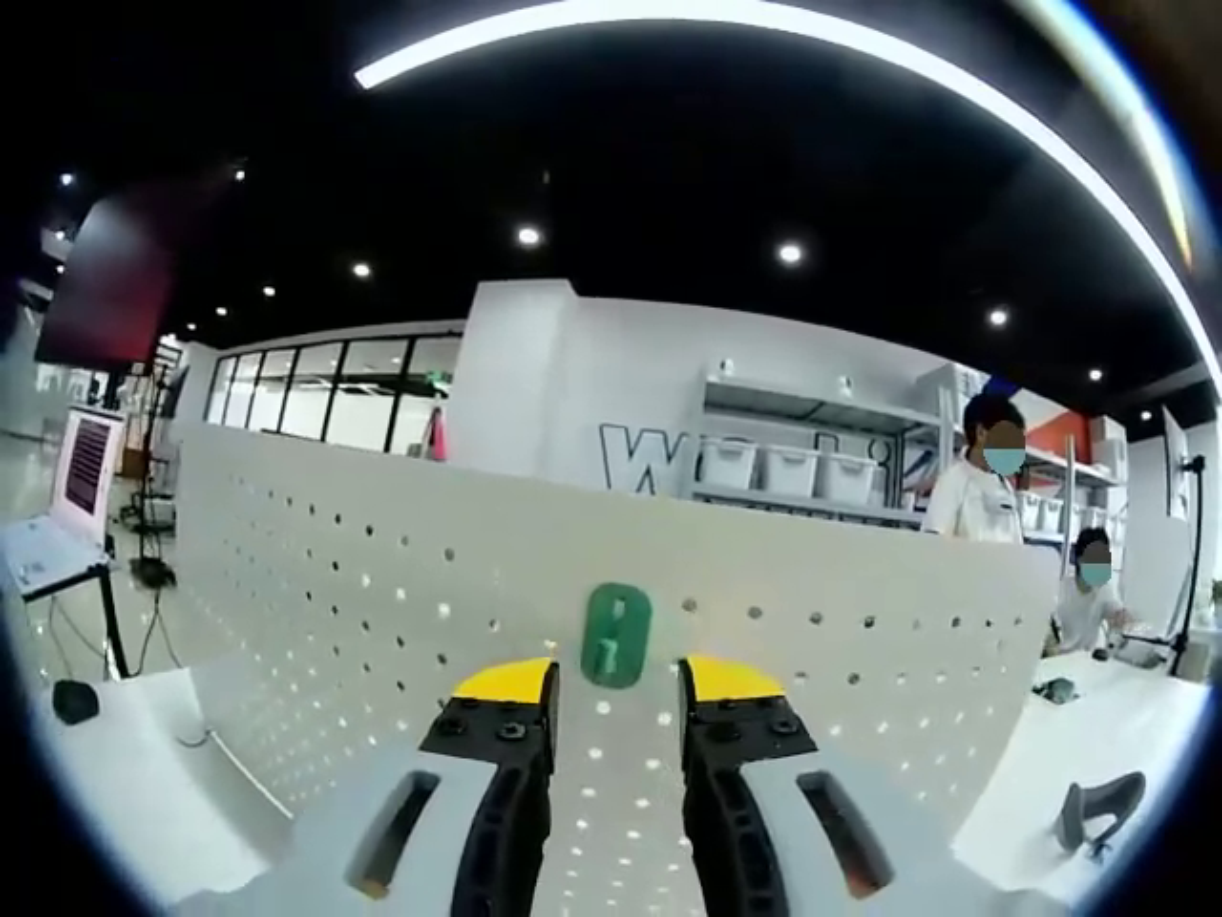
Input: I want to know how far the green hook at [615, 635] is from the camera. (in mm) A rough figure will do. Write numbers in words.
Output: one hundred forty-nine millimetres
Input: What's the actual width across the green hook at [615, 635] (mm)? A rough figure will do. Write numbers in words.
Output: twenty-six millimetres
